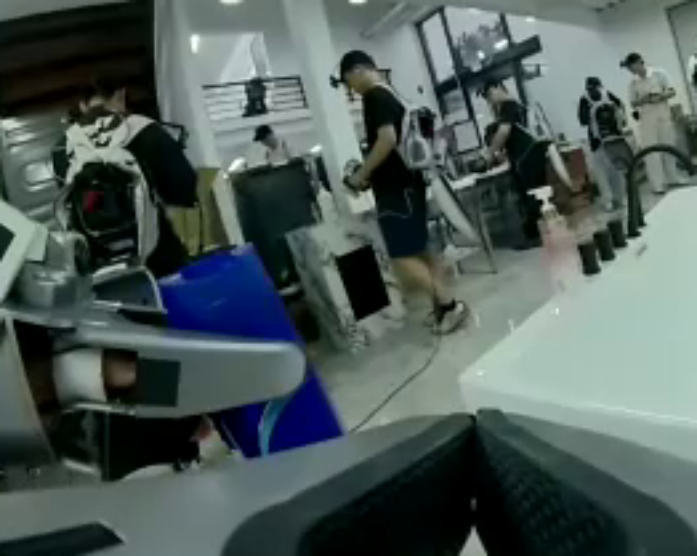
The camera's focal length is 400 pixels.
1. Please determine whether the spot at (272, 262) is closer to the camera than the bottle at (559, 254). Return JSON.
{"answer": false}
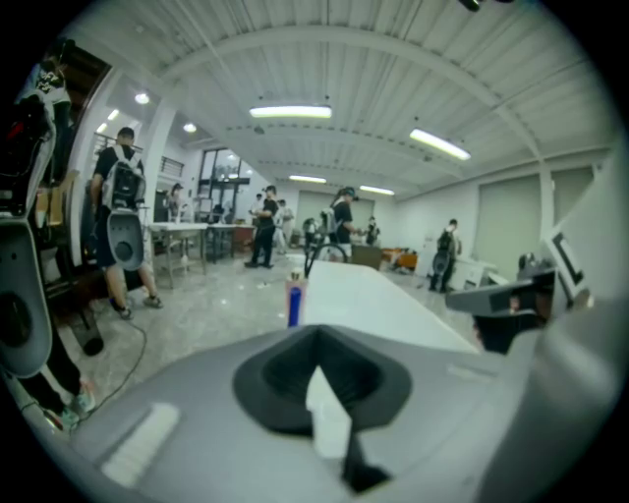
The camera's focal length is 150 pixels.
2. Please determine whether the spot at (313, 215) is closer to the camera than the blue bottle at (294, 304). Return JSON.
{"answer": false}
